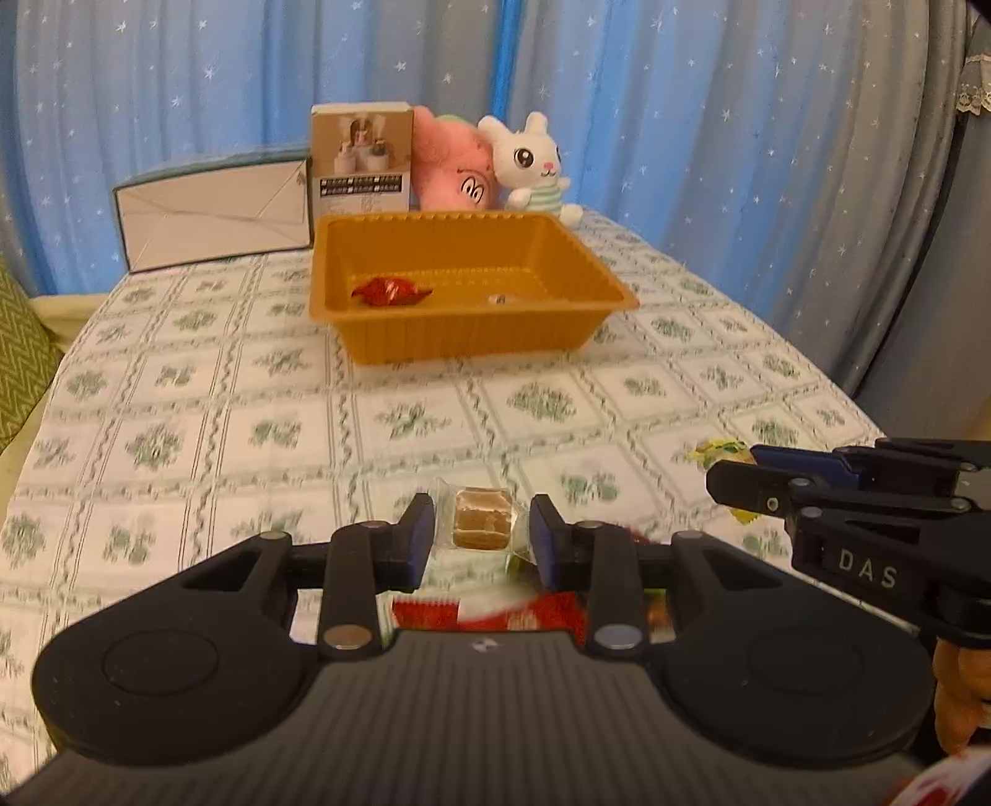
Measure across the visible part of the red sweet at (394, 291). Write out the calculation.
Actual size ≈ 7.8 cm
Edge pixels: (352, 291), (431, 291)
Size in the image = 431 − 352 = 79 px
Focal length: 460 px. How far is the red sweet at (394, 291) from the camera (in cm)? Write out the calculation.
Depth = focal length × actual size ÷ size in the image = 460 × 7.8 ÷ 79 = 45.4 cm
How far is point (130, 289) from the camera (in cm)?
44.9
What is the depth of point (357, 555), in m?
0.086
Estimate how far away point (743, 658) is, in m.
0.049
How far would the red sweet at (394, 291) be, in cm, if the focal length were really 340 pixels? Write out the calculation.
Depth = focal length × actual size ÷ size in the image = 340 × 7.8 ÷ 79 = 33.6 cm
